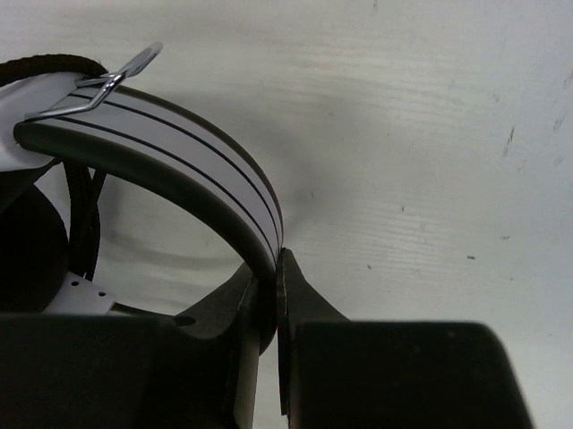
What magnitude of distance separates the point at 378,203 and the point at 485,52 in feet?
0.31

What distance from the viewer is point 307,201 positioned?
21.3 centimetres

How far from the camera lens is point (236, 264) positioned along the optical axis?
0.23m

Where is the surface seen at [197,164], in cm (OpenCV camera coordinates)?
(-2.5, -1.6, 10.0)

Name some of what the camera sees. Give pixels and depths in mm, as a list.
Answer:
- white striped headband (180, 152): 98 mm

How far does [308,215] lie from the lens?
0.707 ft

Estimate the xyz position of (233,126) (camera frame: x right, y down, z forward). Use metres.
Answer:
(-0.031, -0.055, 0.205)

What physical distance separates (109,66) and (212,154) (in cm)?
14.5

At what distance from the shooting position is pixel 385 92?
0.618ft

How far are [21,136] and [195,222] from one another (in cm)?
14.2

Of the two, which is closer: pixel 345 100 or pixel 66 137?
pixel 66 137

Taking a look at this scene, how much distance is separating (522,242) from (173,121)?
0.662 ft

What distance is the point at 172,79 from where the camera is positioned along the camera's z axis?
0.20 metres

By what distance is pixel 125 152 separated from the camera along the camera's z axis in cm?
8.8

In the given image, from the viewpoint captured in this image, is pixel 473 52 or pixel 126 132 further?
pixel 473 52

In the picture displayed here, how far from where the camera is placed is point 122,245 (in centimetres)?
24.0

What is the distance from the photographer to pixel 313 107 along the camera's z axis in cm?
19.6
